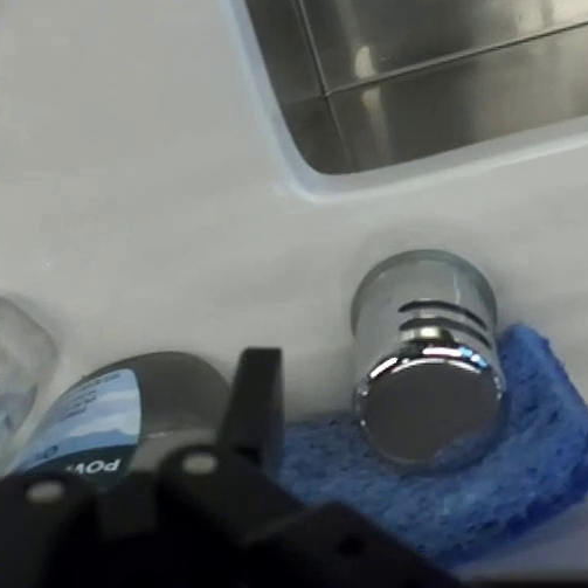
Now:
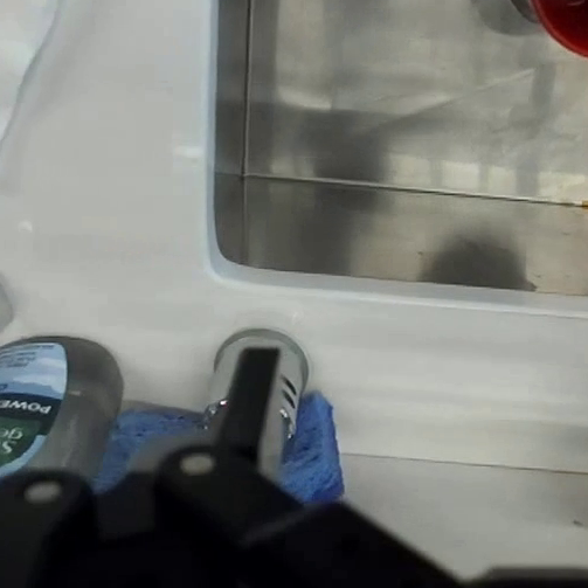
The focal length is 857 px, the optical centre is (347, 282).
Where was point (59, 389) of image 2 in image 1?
[130, 431]
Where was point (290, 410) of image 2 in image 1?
[488, 356]
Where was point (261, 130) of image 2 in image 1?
[325, 25]
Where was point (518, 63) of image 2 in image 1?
out of view
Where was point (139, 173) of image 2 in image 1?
[148, 76]
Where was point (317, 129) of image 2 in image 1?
out of view
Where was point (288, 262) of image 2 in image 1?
[413, 155]
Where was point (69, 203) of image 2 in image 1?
[70, 159]
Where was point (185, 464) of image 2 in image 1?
on the gripper
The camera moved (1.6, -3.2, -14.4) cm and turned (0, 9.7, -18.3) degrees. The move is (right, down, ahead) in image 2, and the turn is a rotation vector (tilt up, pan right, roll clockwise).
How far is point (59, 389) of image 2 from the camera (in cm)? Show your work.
Same point in image 1: (130, 431)
Lens distortion: small
With the camera's turn undone = (130, 431) rotated by (0, -9.7, 18.3) degrees = (-70, 336)
Parallax in x = -70 - 59 = -129 px
Pixels from centre = -70 - 347 = -417 px
Depth = (focal length * move right - pixels from centre * move ahead) / parallax = (857 * 1.6 - (-417) * (-14.4)) / (-129) = (1371.2 - 6004.8) / (-129) = -4633.6 / (-129) = 35.9 cm
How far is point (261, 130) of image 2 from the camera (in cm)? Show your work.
Same point in image 1: (325, 25)
Lens distortion: small
With the camera's turn undone = (325, 25) rotated by (0, -9.7, 18.3) degrees = (264, 5)
Parallax in y = 5 - 130 = -125 px
Pixels from centre = 5 - 282 = -277 px
Depth = (focal length * move down - pixels from centre * move ahead) / parallax = (857 * (-3.2) - (-277) * (-14.4)) / (-125) = (-2742.4 - 3988.8) / (-125) = -6731.2 / (-125) = 53.8 cm
